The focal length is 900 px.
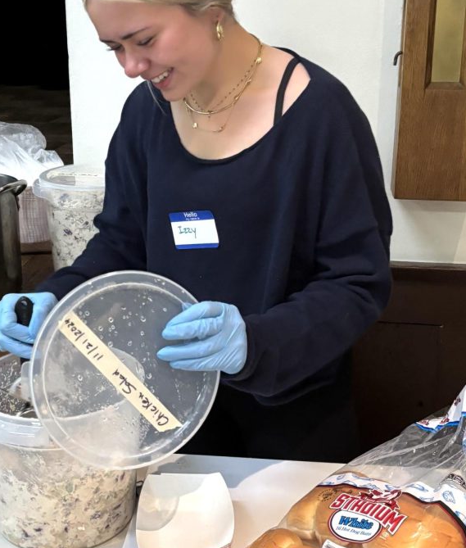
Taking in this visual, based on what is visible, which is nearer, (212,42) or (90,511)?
(90,511)

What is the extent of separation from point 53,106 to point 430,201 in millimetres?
2318

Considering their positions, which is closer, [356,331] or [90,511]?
[90,511]

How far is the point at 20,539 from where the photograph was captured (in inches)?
40.2

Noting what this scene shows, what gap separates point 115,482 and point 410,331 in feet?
3.52

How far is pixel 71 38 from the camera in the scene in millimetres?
1874

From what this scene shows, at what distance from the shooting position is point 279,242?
125 cm

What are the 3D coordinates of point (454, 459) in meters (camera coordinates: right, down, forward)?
(0.25, 0.21, 1.04)

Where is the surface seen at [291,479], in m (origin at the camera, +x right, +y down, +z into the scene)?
(0.08, 0.27, 1.18)

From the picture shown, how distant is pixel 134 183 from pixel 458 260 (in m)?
0.85

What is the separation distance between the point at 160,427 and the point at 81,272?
46cm

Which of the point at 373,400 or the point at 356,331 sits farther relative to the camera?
the point at 373,400

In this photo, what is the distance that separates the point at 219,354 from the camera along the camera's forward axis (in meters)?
0.96

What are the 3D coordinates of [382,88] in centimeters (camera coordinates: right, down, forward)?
(30, -37, 182)

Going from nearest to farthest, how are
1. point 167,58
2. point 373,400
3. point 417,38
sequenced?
1. point 167,58
2. point 417,38
3. point 373,400

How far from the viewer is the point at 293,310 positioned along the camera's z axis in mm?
1129

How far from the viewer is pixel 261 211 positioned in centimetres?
126

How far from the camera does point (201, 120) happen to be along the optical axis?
51.5 inches

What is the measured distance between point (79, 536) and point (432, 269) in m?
1.10

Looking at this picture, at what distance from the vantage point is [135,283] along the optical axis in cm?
97

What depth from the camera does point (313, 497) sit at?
0.97 meters

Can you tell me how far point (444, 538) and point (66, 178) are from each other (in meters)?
1.13

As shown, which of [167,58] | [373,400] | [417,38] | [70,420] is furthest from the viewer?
[373,400]
